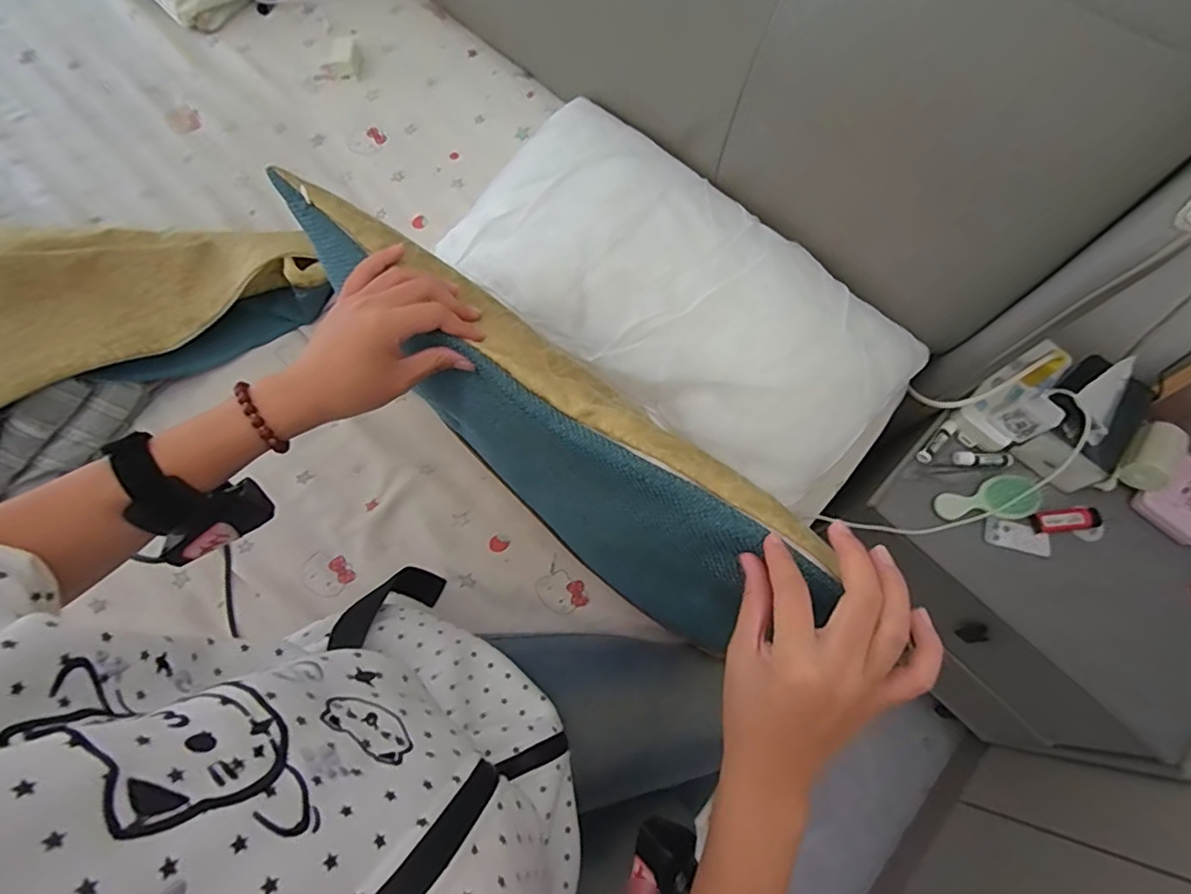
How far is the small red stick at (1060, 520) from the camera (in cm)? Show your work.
Edges: (1029, 525), (1101, 515)
True span across the line of sight ≈ 8.8 cm
Span in pixels = √((1101 - 1029)² + (525 - 515)²) = 73 px
Focal length ≈ 580 px
Depth = focal length × true span / span in pixels = 580 × 8.8 / 73 = 69.9 cm
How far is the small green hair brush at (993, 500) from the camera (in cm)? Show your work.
Edges: (932, 499), (1043, 496)
True span across the line of sight ≈ 13.4 cm
Span in pixels = √((1043 - 932)² + (499 - 496)²) = 111 px
Depth = focal length × true span / span in pixels = 580 × 13.4 / 111 = 70.0 cm
